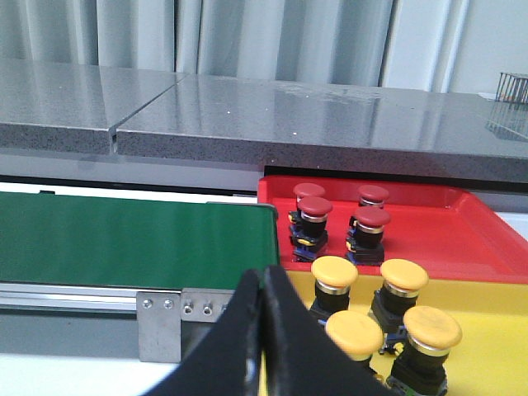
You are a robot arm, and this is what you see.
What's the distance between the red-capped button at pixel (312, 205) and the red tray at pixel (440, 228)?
23.7 cm
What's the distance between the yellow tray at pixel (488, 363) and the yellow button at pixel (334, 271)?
15.9 cm
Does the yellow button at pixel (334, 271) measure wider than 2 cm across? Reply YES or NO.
YES
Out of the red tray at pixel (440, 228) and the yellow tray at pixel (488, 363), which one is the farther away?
the red tray
